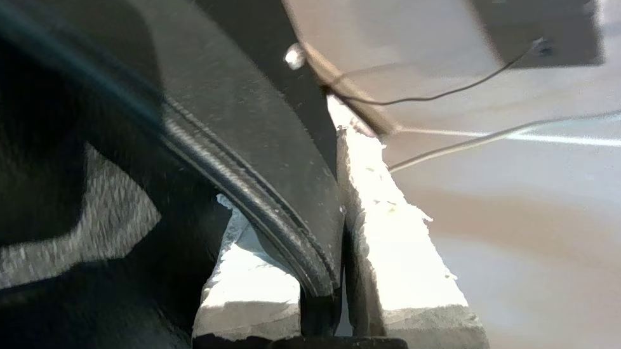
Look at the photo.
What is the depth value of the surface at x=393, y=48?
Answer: Its depth is about 0.464 m.
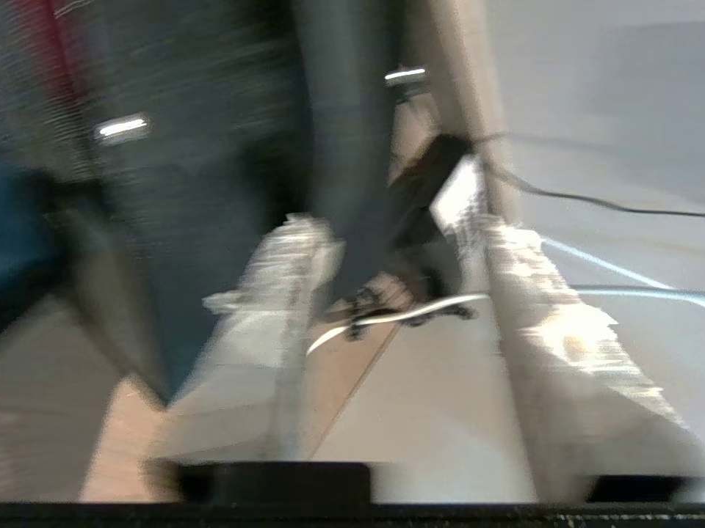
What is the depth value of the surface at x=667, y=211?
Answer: Its depth is about 0.443 m.
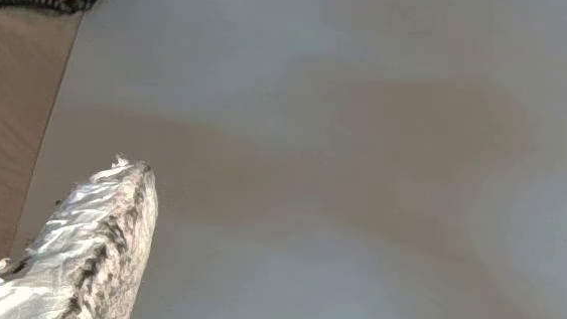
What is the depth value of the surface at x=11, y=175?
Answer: Its depth is about 0.762 m.
